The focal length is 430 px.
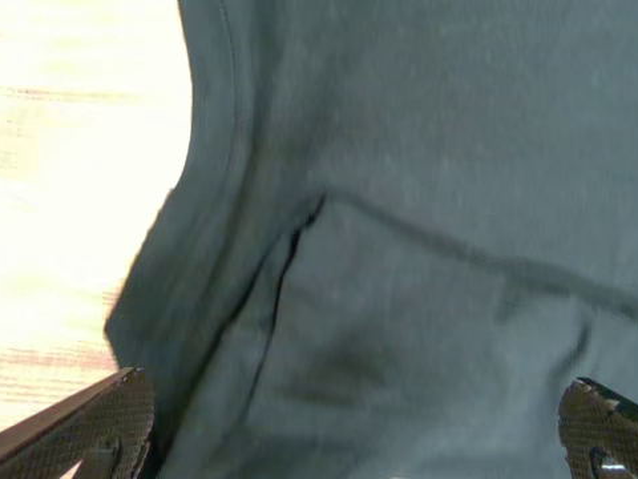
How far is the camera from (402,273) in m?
0.208

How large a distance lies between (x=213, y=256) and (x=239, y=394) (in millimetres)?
67

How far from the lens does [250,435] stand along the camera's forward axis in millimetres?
209

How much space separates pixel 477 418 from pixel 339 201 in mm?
131

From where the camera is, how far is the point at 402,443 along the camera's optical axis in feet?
0.698

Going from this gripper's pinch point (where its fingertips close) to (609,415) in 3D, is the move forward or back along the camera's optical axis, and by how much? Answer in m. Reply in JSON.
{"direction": "back", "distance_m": 0.022}

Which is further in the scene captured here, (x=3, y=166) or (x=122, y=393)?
(x=3, y=166)

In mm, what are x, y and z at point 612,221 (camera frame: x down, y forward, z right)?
(-9, 212, 153)

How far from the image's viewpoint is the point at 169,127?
0.199 meters

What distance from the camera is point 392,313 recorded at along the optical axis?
0.686 feet

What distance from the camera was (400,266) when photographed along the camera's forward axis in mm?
208

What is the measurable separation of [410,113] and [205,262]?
11.9 cm

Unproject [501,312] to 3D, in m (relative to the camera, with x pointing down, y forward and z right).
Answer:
(0.037, 0.211, 0.093)

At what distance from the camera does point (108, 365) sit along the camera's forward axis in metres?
0.204

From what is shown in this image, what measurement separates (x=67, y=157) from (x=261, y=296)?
10.4 centimetres

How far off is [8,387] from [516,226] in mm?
248

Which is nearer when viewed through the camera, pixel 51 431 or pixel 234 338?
pixel 51 431

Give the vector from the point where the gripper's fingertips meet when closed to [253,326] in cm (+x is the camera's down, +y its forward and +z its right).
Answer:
(0.7, 11.2, -3.8)

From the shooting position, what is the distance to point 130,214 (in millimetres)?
201

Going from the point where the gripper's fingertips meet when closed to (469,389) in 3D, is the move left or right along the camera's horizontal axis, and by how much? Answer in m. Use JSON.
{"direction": "right", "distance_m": 0.069}

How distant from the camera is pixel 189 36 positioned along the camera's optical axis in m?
0.198

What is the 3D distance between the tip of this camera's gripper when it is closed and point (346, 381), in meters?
0.120

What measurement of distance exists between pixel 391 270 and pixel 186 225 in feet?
0.320

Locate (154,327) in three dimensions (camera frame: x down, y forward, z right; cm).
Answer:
(4.0, 20.4, -7.4)
